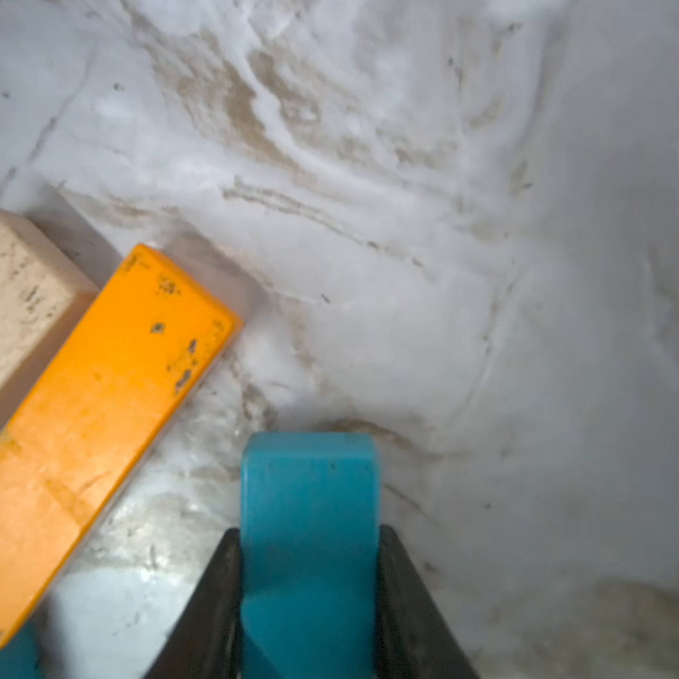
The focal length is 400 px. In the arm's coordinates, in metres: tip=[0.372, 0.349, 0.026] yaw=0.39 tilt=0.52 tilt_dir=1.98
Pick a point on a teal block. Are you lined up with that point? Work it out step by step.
Teal block: pixel (310, 487)
Spot straight below the gripper: (312, 549)
Gap right in the image: about -0.001 m
Gap up in the image: about 0.019 m
Image right, in the arm's axes = (cos(yaw), sin(yaw)) = (cos(0.39), sin(0.39)) = (0.925, 0.380)
Image up, in the arm's axes = (-sin(yaw), cos(yaw)) = (-0.380, 0.925)
Move = gap right * image right + gap up * image up = -0.001 * (0.925, 0.380) + 0.019 * (-0.380, 0.925) = (-0.008, 0.017) m
Target = tip + move = (0.372, 0.349) + (-0.008, 0.017) = (0.364, 0.366) m
Length of the move = sqrt((-0.008)^2 + 0.017^2) = 0.019 m
Lined up (within 0.02 m)? 0.019 < 0.02, so yes
